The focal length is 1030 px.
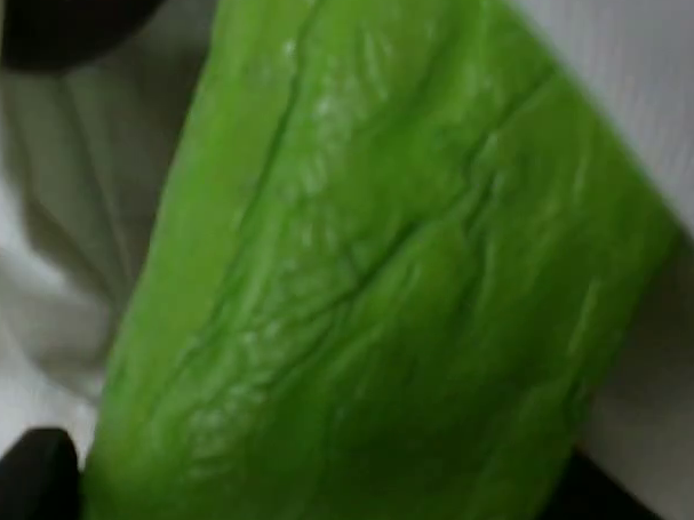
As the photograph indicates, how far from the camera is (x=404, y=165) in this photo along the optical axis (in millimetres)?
79

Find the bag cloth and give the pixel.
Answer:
[693,28]

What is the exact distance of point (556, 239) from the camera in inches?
3.28

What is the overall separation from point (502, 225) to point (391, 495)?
0.02 meters

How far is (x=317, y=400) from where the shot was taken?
0.269 feet

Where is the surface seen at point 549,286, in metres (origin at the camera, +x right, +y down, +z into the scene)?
(0.016, 0.002, 0.084)

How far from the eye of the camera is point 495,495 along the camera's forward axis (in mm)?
88

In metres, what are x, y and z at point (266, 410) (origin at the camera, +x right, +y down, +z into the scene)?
(-0.006, 0.012, 0.082)

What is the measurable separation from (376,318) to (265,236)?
0.035 feet

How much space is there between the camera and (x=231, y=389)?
8.2 centimetres

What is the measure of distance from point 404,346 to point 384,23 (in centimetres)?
2.5

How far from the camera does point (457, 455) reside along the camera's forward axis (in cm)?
8.6

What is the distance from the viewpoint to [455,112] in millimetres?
79

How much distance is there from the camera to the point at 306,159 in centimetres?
7.9

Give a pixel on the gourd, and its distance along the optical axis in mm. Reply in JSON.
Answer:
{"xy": [361, 293], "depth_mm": 81}
